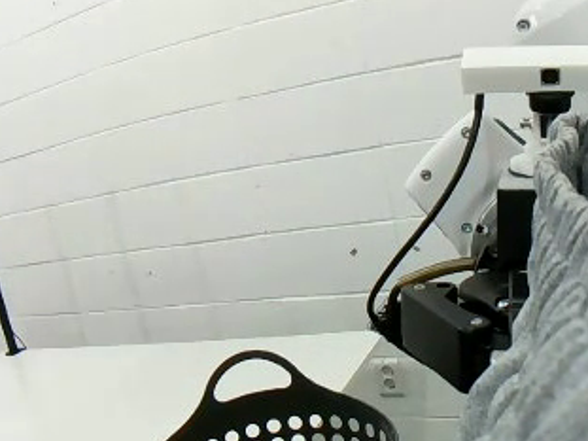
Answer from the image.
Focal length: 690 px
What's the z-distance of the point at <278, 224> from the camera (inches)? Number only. 73.7
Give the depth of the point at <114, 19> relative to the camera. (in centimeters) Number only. 194.9
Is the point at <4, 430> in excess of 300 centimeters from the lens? No.
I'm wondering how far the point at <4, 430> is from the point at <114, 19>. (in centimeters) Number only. 121.8
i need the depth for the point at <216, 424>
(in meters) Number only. 0.661
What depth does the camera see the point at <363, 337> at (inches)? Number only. 53.2
